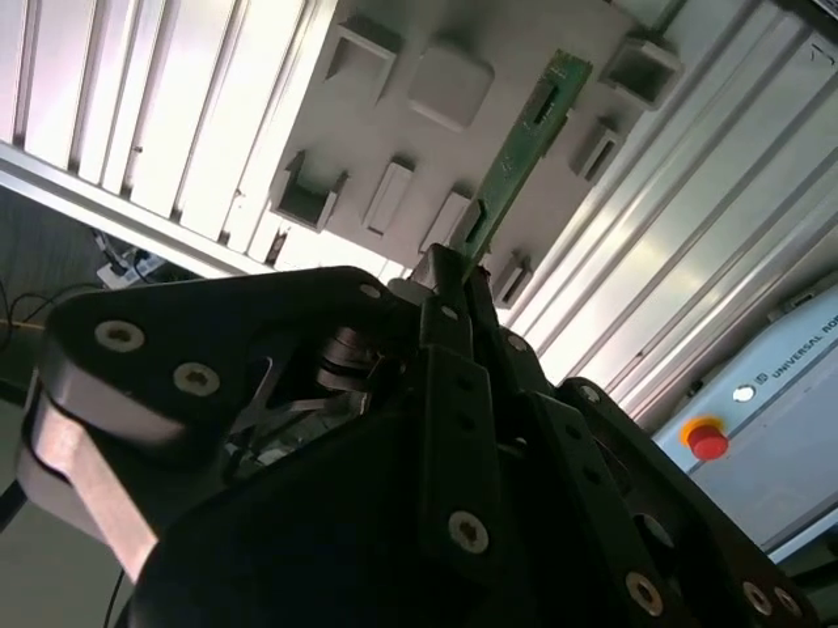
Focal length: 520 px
**Question:** From the viewpoint of someone facing the lens, which side is the red button at column 707, row 441 on when compared to the holder block at column 432, row 92, left or right?
1. right
2. left
**Answer:** 2

**Question:** Counting sideways only, which of the red button at column 707, row 441 or the holder block at column 432, row 92 sits farther from the right side of the frame?
1. the red button
2. the holder block
**Answer:** 2

**Question:** Using the usual image convention with the origin at the top-left corner, which has a smaller row index: the holder block at column 432, row 92 or the red button at column 707, row 441?
1. the holder block
2. the red button
**Answer:** 1

**Question:** When painting this scene from back to front, would the red button at column 707, row 441 be painted before the holder block at column 432, row 92?
1. yes
2. no
**Answer:** 1

